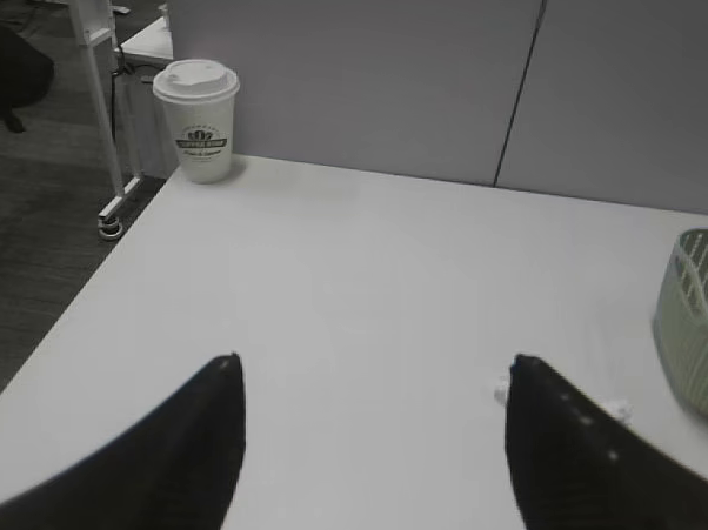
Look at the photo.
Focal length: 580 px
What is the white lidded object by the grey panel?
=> It is a disposable coffee cup with a white lid.
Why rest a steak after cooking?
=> To help it keep its juices.
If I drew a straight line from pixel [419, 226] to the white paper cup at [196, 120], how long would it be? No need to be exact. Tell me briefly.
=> About 27cm, straight-line.
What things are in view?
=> A lidded coffee cup, a white table, grey panels, part of a pale green slotted basket, a small white item partly hidden by a dark gripper finger, and a metal frame on a wheel.
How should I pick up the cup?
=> Grip it gently around the middle and keep it upright, since it could be crushed or spill.
